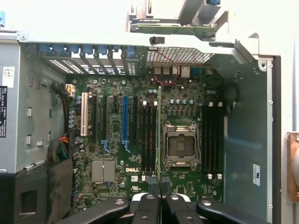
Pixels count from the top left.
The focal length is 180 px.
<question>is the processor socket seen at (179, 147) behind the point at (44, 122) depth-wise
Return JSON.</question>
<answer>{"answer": true}</answer>
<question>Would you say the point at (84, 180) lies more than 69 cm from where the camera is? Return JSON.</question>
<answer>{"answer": false}</answer>
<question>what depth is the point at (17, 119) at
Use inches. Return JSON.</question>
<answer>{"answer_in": 9.0}</answer>
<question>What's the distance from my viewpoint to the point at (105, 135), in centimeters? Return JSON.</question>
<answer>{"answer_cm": 37.0}</answer>
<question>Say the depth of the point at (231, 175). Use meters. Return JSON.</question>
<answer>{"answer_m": 0.357}</answer>
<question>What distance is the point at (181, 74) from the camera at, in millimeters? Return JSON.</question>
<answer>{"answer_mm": 358}</answer>
